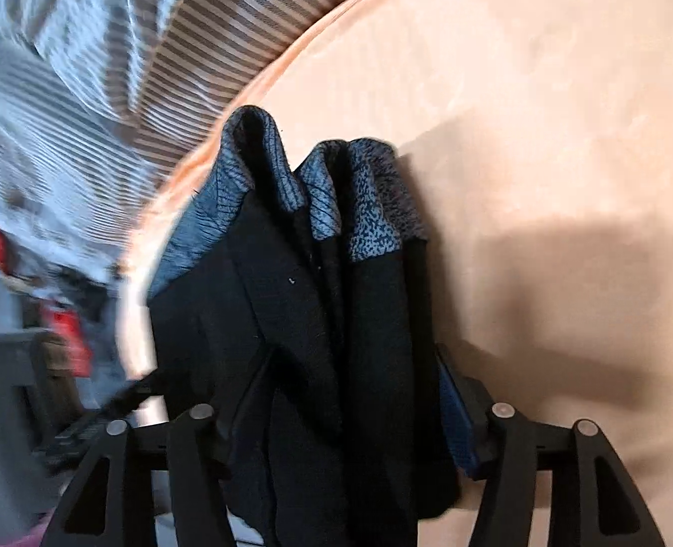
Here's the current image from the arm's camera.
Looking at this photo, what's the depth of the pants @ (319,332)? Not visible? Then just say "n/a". 0.100 metres
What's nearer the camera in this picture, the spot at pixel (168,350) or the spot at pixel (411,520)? the spot at pixel (411,520)
